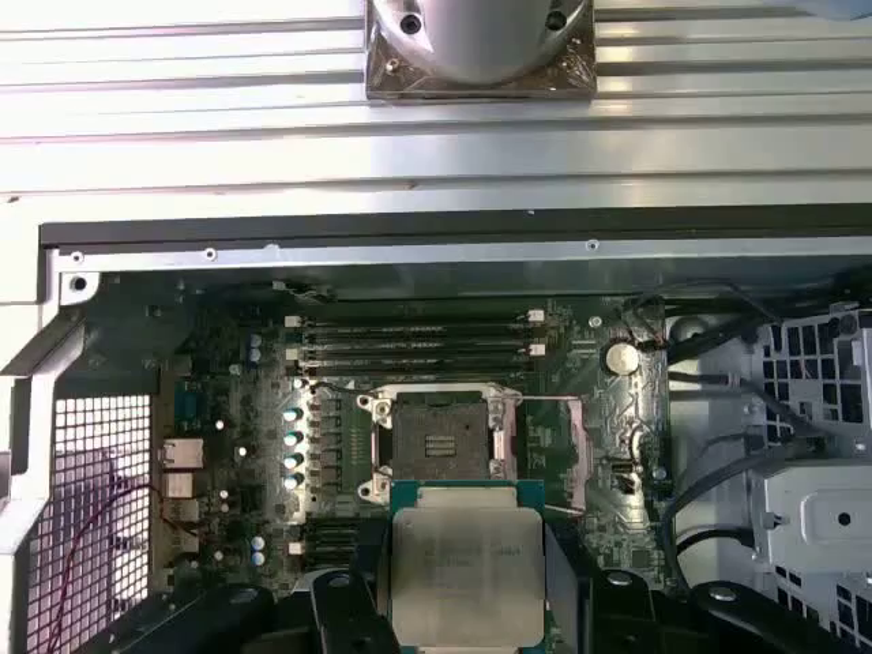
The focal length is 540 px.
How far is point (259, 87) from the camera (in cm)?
38.0
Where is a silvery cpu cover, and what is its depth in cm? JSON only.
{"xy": [431, 48], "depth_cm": 34.8}
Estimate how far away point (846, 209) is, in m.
0.19
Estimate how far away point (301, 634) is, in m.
0.10
